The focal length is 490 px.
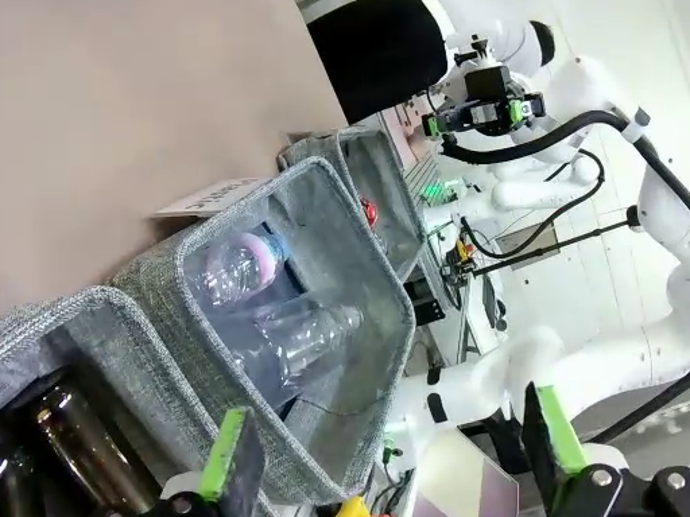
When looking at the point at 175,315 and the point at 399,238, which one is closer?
the point at 175,315

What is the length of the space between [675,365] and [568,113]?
0.444m

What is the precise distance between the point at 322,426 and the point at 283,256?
0.194m

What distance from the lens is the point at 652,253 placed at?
2996mm

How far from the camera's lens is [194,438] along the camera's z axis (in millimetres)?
262

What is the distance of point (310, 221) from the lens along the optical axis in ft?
1.810

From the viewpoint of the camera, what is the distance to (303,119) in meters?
0.746

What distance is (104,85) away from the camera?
1.204ft

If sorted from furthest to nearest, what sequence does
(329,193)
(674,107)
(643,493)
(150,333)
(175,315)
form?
(674,107), (329,193), (175,315), (150,333), (643,493)

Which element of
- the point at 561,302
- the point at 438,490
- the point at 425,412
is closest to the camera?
the point at 425,412

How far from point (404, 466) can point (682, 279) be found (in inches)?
24.44

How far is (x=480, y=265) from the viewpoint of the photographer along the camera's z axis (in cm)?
229.1

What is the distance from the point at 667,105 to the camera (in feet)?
8.554

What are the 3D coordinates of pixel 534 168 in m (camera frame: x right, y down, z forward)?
(0.743, -0.360, 1.812)

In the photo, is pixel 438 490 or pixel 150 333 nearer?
pixel 150 333

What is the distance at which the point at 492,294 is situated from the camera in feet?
8.182

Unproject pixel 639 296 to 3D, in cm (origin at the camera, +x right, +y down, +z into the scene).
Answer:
(215.8, 26.6, 313.4)

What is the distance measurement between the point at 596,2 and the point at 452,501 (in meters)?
3.021

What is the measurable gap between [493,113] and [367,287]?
28.0cm

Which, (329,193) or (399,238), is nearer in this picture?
(329,193)

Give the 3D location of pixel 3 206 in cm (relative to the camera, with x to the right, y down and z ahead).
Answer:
(-21.6, -3.5, 25.5)

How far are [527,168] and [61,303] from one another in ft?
6.134

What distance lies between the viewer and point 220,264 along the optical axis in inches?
16.16
